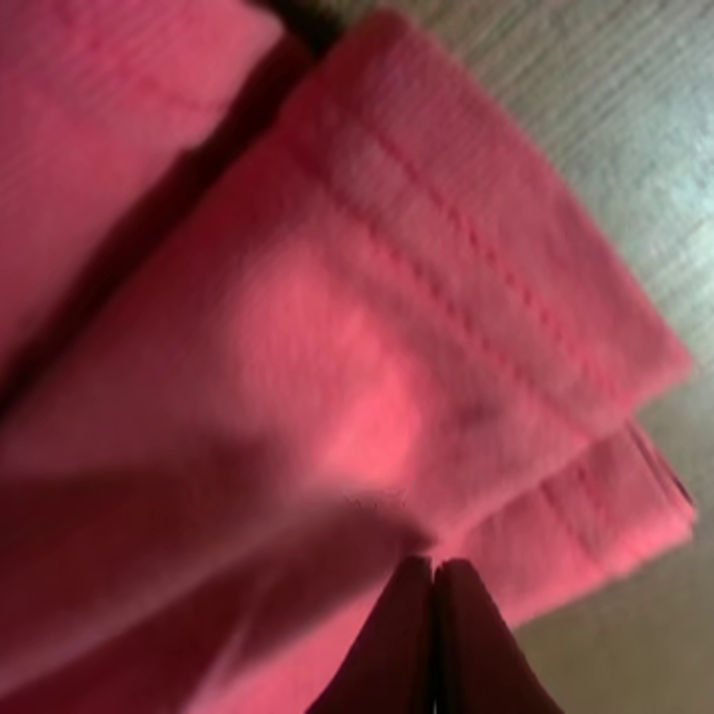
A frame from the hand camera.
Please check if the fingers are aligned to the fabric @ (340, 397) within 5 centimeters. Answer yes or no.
yes

